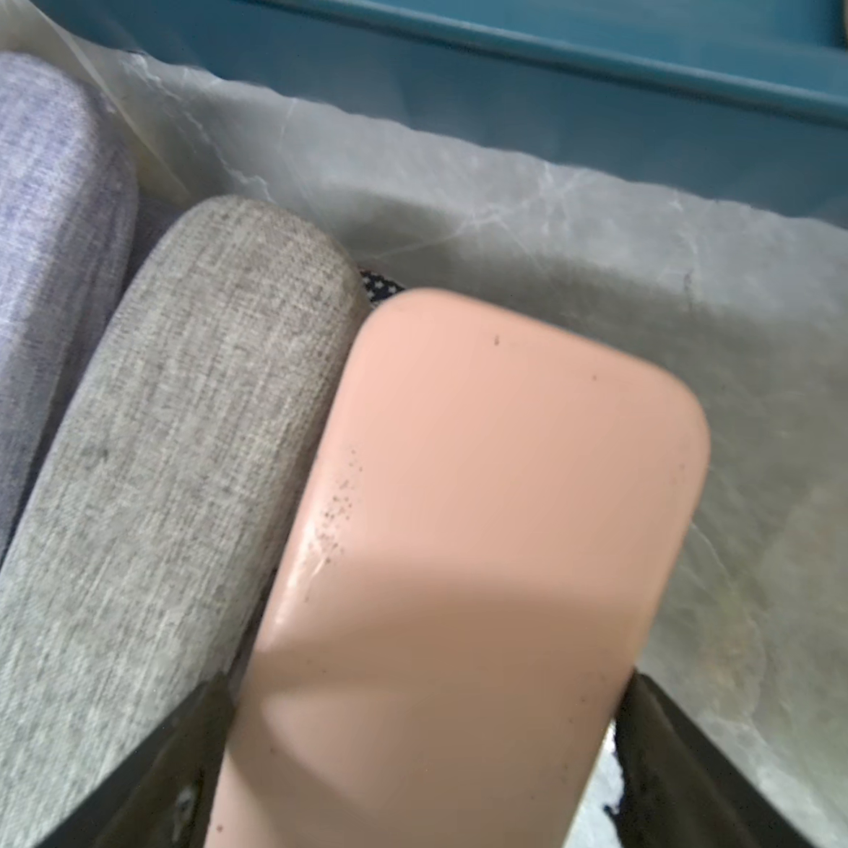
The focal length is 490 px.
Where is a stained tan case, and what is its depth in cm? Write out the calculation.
Location: (500, 498)
Endpoints: (281, 563), (628, 678)
Size in pixels = sqrt((628 - 281)^2 + (678 - 563)^2) = 366 px
True size ≈ 6.6 cm
Distance from the camera = focal length * true size / size in pixels = 490 * 6.6 / 366 = 8.8 cm
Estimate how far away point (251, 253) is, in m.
0.102
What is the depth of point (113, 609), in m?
0.096
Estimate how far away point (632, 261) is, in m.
0.154
